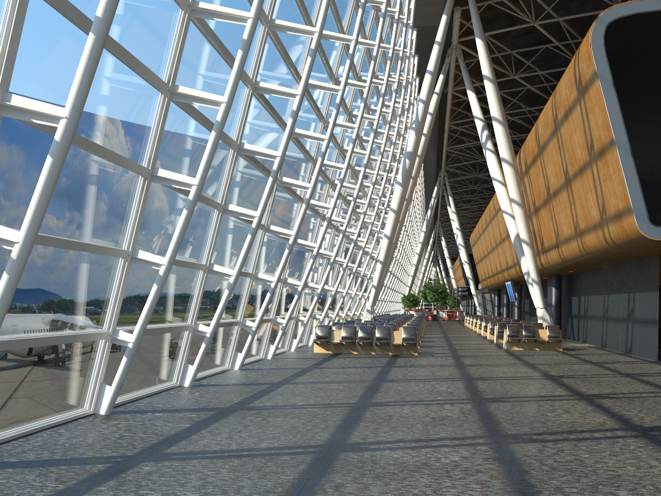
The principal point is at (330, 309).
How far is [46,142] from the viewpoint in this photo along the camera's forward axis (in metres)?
5.71

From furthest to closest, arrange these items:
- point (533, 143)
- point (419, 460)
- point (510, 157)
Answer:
point (510, 157), point (533, 143), point (419, 460)

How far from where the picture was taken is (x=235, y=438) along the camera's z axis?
6.39 metres

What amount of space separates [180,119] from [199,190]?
1.40m

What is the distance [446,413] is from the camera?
8058mm

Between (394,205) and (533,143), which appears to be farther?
(394,205)

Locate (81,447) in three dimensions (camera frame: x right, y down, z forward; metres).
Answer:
(-2.61, 1.44, 5.96)

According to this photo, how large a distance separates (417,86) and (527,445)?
92.9 ft

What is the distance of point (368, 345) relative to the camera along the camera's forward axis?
17.8 metres

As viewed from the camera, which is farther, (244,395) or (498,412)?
(244,395)

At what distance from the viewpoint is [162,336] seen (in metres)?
9.43

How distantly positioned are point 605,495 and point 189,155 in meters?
7.11

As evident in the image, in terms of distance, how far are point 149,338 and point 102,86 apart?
397cm

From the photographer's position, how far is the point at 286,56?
11.3 meters

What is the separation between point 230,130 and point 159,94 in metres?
2.50

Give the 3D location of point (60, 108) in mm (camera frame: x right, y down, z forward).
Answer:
(-2296, -1713, 4836)

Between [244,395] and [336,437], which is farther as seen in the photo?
[244,395]

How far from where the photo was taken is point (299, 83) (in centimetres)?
1270

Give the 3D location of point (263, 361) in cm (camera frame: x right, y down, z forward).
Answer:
(-177, 136, 1506)

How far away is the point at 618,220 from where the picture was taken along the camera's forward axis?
1395 centimetres

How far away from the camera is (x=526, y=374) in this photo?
12758mm

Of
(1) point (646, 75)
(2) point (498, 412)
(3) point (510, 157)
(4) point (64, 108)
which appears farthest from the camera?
(3) point (510, 157)

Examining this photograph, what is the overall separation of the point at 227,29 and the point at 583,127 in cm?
1012
